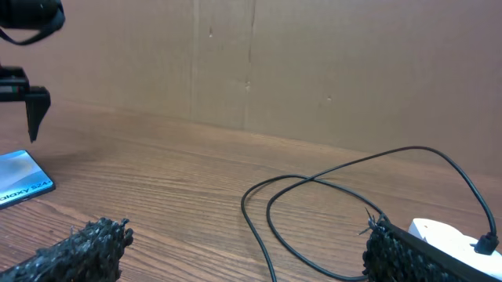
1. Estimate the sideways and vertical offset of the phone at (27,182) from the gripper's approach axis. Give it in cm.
left: 34.2 cm, down: 15.0 cm
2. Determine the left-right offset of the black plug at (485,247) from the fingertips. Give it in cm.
right: 24.7 cm
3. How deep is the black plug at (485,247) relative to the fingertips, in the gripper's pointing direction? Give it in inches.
4.9 in
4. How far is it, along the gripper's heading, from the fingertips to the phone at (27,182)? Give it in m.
0.250 m
